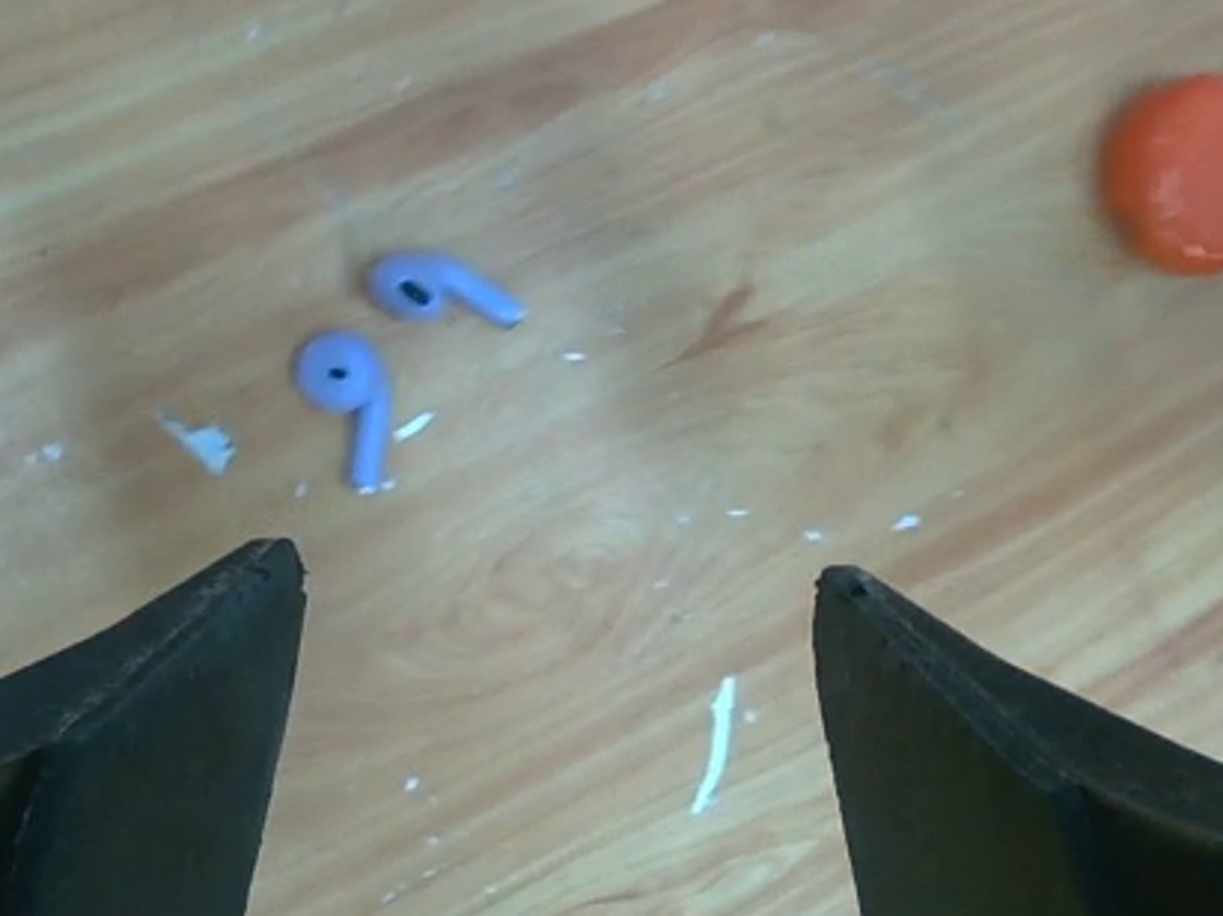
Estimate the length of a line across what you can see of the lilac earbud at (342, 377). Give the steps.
Actual size ≈ 2.8 cm
Edges: (318, 334), (385, 454)
Apparent size = √((385 - 318)² + (454 - 334)²) = 137 px
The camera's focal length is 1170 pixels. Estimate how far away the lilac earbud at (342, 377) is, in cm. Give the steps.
Distance = focal length · actual size / apparent size = 1170 · 2.8 / 137 = 23.9 cm
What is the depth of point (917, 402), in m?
0.28
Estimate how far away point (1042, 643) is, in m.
0.30
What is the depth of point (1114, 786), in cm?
7.7
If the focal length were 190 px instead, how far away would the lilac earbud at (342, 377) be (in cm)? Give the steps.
Distance = focal length · actual size / apparent size = 190 · 2.8 / 137 = 3.9 cm
